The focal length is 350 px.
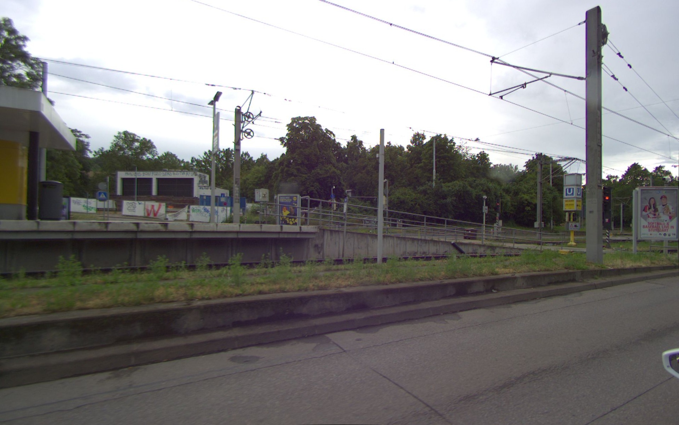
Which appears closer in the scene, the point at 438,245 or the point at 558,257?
the point at 558,257

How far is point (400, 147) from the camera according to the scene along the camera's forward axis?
68.3 meters

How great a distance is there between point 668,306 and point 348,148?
57704 millimetres

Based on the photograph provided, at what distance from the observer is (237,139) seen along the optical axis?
1952 centimetres

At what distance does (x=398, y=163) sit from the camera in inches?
2534

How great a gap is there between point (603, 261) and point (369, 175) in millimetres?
43708

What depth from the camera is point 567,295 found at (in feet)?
23.0

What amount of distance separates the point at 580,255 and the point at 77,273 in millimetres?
11908

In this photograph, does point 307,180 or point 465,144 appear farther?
point 465,144

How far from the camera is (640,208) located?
13.0m

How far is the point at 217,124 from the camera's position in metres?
11.2

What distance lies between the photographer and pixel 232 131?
1951 cm

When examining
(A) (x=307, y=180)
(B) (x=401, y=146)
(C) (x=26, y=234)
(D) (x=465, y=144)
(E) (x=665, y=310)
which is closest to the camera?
(E) (x=665, y=310)

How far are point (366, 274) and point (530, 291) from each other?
3471mm

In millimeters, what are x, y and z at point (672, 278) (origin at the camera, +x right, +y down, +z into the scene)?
(8941, 1645, 9433)

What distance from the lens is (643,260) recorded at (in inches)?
432

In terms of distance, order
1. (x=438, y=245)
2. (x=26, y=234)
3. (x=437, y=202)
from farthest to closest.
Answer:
(x=437, y=202) → (x=438, y=245) → (x=26, y=234)

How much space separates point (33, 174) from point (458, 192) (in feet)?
125

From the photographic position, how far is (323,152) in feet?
126

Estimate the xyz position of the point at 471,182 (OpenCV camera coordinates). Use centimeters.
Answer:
(1626, -391, 4362)

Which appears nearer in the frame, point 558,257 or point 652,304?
point 652,304

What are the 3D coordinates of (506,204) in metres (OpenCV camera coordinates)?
(23.05, -1.36, 48.83)

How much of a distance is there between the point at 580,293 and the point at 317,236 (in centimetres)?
723
